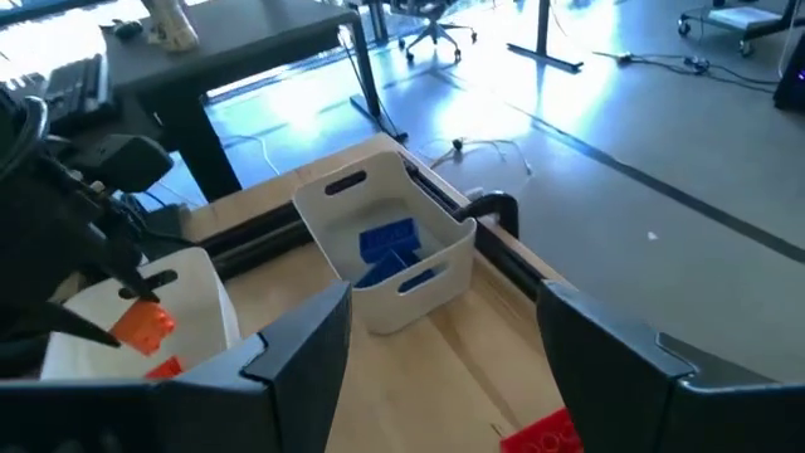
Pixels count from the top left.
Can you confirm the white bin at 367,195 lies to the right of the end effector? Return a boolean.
False
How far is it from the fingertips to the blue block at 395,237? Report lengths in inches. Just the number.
12.9
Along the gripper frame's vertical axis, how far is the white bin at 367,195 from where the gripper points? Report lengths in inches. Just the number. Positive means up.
-3.5
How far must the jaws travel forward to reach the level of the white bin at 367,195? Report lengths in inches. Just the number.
15.9
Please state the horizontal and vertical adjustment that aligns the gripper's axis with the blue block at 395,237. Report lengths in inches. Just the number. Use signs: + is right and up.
[-1.0, -4.2]
